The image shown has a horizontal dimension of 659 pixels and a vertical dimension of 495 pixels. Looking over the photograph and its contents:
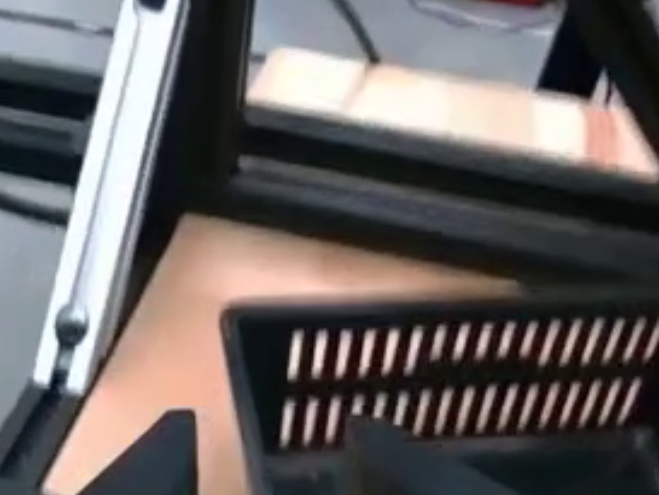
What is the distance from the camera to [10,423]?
0.227 meters

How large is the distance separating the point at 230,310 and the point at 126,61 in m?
0.105

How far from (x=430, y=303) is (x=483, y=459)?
0.058 metres

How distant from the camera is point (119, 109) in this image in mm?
259

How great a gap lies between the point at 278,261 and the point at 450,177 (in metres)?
0.088

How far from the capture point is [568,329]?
0.782 ft

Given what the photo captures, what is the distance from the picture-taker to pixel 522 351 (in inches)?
9.46

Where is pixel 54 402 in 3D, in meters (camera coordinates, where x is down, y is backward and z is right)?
(0.049, -0.238, -0.088)

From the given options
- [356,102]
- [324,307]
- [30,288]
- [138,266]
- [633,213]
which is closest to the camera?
[324,307]

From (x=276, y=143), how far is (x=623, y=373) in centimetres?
16.9

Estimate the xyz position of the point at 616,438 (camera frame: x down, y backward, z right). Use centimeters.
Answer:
(6.1, -26.1, 9.0)

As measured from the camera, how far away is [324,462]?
0.233 meters

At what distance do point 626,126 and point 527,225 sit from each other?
14.2cm

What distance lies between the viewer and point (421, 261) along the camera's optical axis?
1.065 ft

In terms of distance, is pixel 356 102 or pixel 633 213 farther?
pixel 356 102

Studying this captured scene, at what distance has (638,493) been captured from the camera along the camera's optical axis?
247 millimetres

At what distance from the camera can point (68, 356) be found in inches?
9.76

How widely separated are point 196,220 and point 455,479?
0.253 m

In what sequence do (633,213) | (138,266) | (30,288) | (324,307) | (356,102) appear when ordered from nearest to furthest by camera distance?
(324,307) < (138,266) < (633,213) < (356,102) < (30,288)

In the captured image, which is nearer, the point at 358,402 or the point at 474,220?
the point at 358,402

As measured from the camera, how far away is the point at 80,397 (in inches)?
9.47

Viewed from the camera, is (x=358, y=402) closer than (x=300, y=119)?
Yes

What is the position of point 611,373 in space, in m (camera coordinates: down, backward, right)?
(0.039, -0.251, 0.084)
